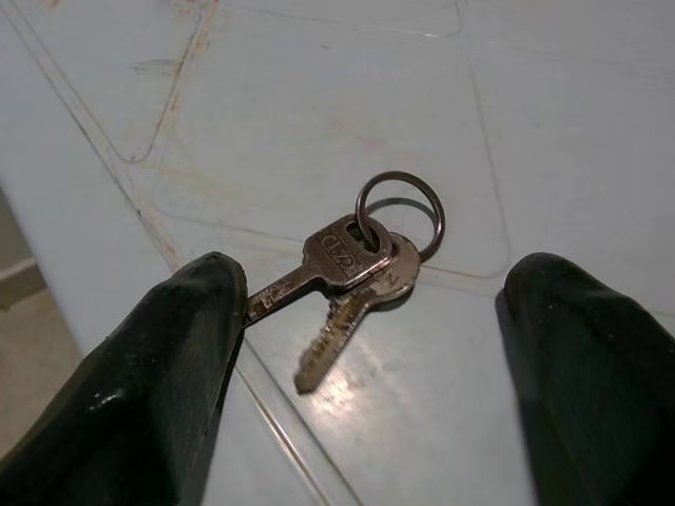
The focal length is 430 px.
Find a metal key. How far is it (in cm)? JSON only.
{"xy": [394, 279], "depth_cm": 10.4}
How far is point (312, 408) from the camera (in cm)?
9.2
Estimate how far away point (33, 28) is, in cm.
16.4
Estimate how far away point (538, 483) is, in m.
0.09
